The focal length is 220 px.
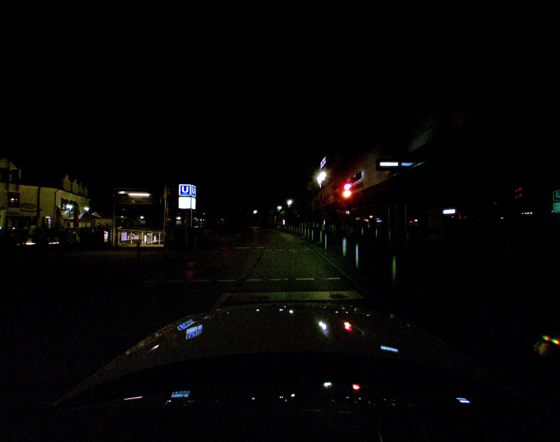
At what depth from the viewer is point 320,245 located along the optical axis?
12840 millimetres

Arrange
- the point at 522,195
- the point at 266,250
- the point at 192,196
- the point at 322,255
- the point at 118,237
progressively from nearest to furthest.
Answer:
the point at 522,195
the point at 322,255
the point at 266,250
the point at 192,196
the point at 118,237

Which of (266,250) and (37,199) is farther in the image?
(37,199)

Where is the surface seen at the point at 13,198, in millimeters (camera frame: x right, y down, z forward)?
(-43248, -3624, 36267)

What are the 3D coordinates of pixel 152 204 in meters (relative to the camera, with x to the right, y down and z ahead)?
(-7.55, -0.98, 13.07)

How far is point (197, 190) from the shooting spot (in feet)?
55.5

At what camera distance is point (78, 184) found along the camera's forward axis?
46999 mm

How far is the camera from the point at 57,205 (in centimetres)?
3542

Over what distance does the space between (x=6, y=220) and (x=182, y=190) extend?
34.9m

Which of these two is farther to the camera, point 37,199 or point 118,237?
point 37,199

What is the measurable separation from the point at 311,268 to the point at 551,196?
6351 millimetres

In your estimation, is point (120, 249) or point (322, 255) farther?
point (120, 249)

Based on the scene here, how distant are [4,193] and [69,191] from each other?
29.9 feet

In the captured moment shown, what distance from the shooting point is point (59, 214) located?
3063 centimetres

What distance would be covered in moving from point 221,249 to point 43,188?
38.1 m

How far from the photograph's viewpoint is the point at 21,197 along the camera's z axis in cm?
3114

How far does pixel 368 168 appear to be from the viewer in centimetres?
1137

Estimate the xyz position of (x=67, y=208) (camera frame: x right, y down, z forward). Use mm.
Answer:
(-37023, -2094, 38698)

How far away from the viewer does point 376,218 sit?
1354cm

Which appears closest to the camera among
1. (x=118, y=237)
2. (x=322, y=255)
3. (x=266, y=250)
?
(x=322, y=255)

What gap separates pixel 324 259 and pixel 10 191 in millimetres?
44185

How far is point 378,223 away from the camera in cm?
1365

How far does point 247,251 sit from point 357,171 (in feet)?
26.6
